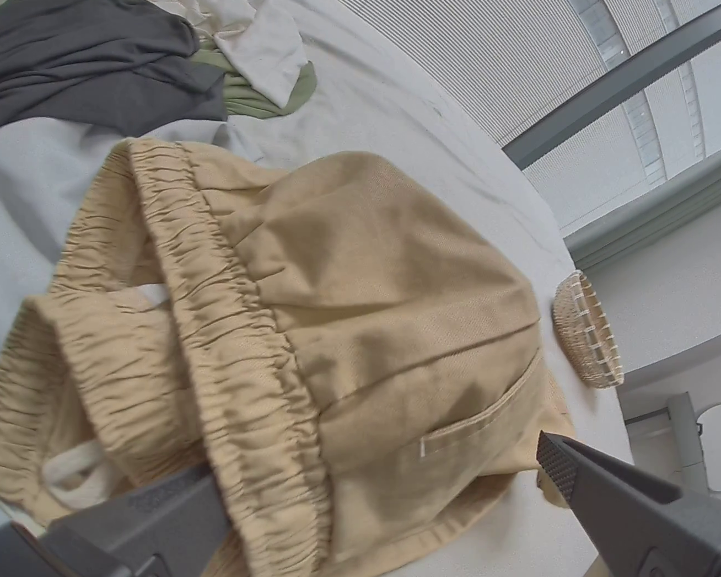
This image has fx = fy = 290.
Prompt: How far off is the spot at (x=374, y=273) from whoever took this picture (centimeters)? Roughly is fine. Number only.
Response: 11

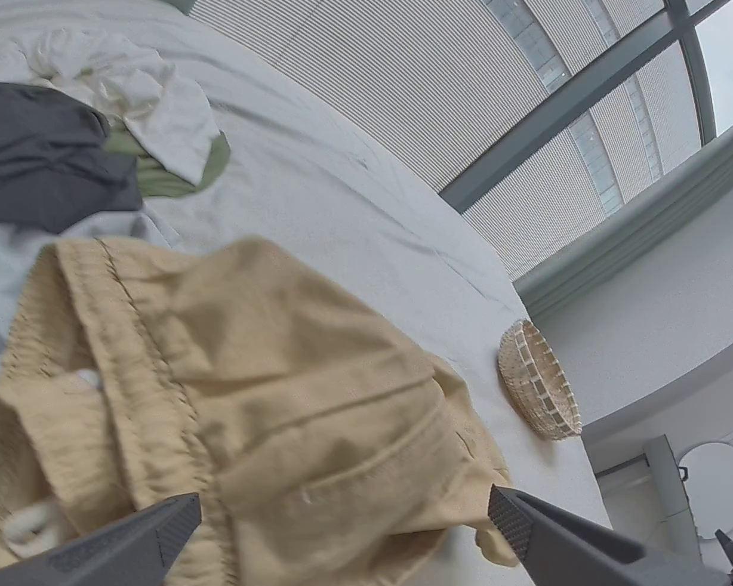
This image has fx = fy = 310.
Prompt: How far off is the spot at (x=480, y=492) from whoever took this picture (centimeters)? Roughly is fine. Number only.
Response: 20

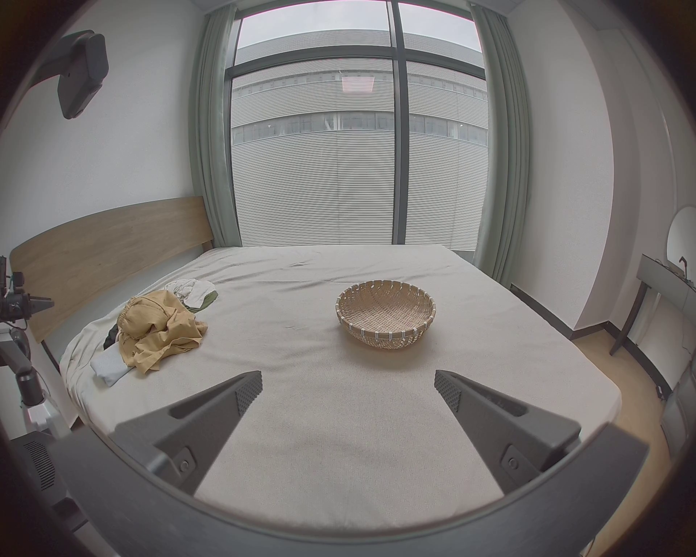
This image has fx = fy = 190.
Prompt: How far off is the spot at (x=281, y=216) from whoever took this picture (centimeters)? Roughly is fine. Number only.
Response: 148

